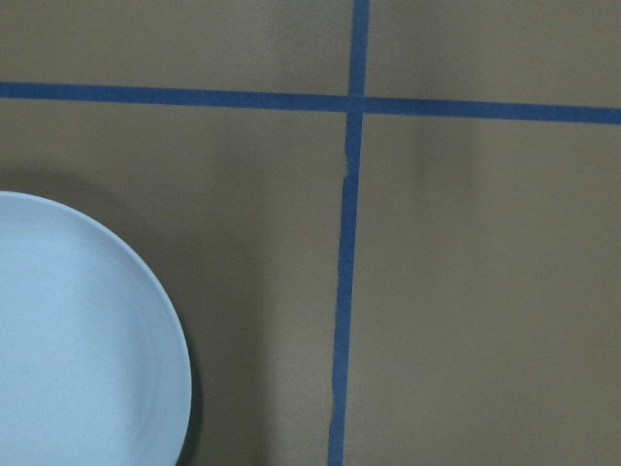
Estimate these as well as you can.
Question: Tell me the distance from the viewpoint to pixel (x=42, y=99). Report lengths in centimeters. Answer in a sentence.
Answer: It's about 28.0cm away.

Question: How far off is pixel (x=73, y=366) from whoever took this picture, in centimeters? Answer in a sentence.
Answer: It's 28.9cm away.

Question: How far from the camera would you say pixel (x=51, y=159) is, in centimeters? Tell me briefly.
Answer: Depth: 28.3cm.

Question: Can you tell how far pixel (x=115, y=268) is from the camera, in centimeters? Answer in a sentence.
Answer: The camera is 27.6cm from pixel (x=115, y=268).

Question: Please estimate how far pixel (x=51, y=159) lies from pixel (x=115, y=268). Report lengths in centimeters. Answer in a sentence.
Answer: They're about 8.1cm apart.

Question: i need the depth for pixel (x=98, y=306)
Report lengths in centimeters. Answer in a sentence.
Answer: It's 28.5cm away.

Question: depth from camera for pixel (x=157, y=119)
Report lengths in centimeters. Tell me briefly.
Answer: Roughly 28.0cm.

